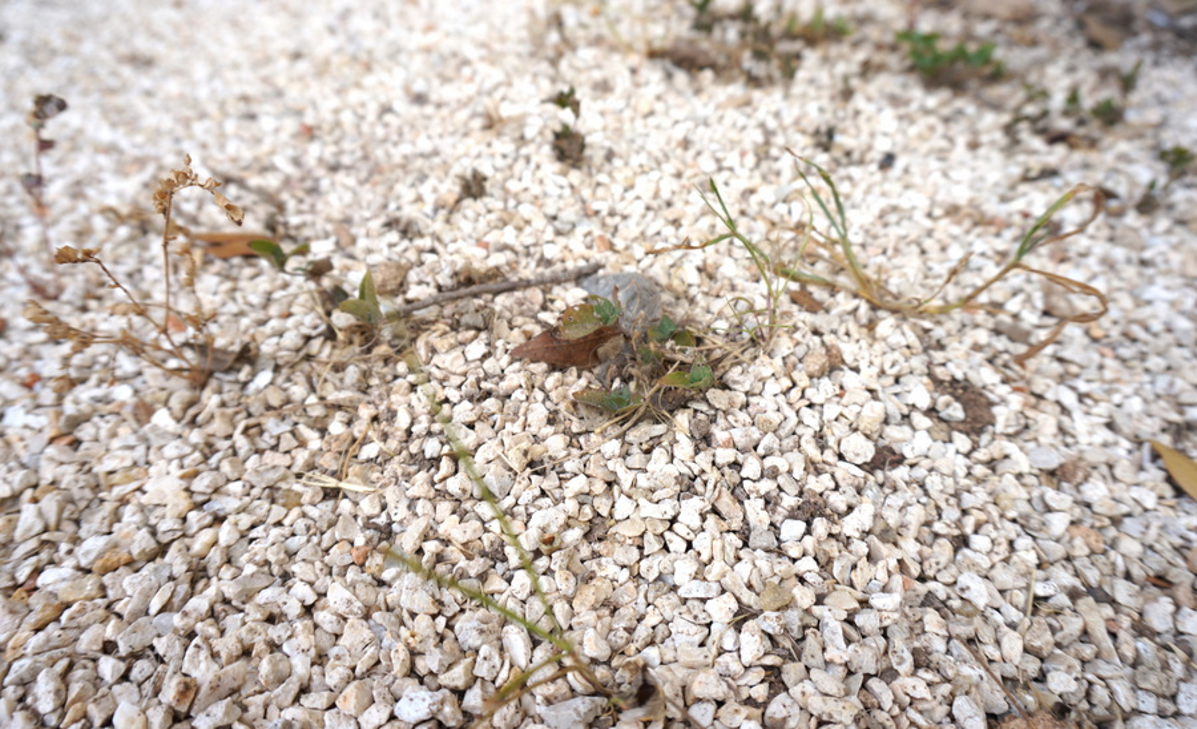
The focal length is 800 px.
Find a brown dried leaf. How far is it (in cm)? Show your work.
Position in the image: (565, 347)
Endpoints: (511, 354), (619, 334)
Size in the image = √((619 - 511)² + (354 - 334)²) = 110 px
Physical size ≈ 4.6 cm
Distance = focal length · physical size / size in the image = 800 · 4.6 / 110 = 33.5 cm
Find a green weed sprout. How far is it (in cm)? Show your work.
Position in the image: (467, 464)
Endpoints: (363, 277), (615, 704)
Size in the image = √((615 - 363)² + (704 - 277)²) = 496 px
Physical size ≈ 17.4 cm
Distance = focal length · physical size / size in the image = 800 · 17.4 / 496 = 28.1 cm
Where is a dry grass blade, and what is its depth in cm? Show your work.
Position in the image: (1069, 319)
Endpoints: (1020, 365), (1085, 284)
Size in the image = √((1085 - 1020)² + (365 - 284)²) = 104 px
Physical size ≈ 4.7 cm
Distance = focal length · physical size / size in the image = 800 · 4.7 / 104 = 36.2 cm
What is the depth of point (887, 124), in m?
0.46
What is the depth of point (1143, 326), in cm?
38.6
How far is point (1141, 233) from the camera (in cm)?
42.3
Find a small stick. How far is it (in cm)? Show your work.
Position in the image: (502, 288)
Endpoints: (395, 309), (600, 266)
Size in the image = √((600 - 395)² + (309 - 266)²) = 209 px
Physical size ≈ 9.5 cm
Distance = focal length · physical size / size in the image = 800 · 9.5 / 209 = 36.4 cm
